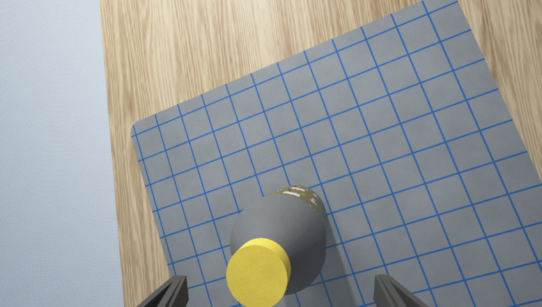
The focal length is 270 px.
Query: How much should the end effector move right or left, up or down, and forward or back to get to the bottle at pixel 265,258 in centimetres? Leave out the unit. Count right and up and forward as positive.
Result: -0.7, +1.2, +0.5
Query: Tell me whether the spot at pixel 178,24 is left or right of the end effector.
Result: left
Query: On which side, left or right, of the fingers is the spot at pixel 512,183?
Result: right
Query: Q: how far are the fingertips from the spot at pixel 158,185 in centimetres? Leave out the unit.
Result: 26.3
